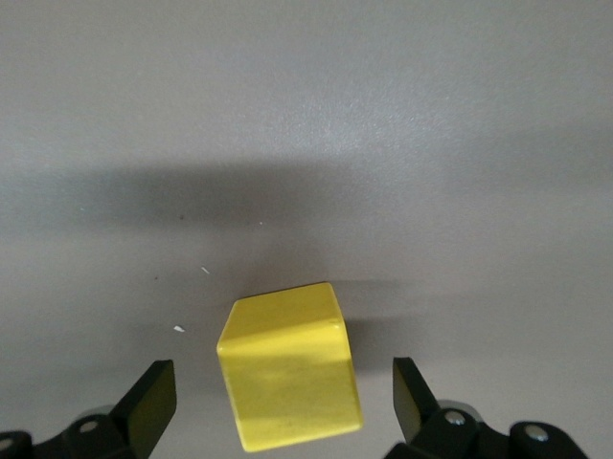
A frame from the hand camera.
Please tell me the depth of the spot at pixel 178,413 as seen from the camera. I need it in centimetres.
19.2 cm.

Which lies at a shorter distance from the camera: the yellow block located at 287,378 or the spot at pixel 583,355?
The yellow block located at 287,378.

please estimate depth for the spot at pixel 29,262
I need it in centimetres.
17.3 cm.

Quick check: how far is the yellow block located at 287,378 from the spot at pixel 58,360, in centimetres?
12.2 cm.

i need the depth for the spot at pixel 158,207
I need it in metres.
0.172 m.

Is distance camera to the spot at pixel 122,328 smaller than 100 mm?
No.

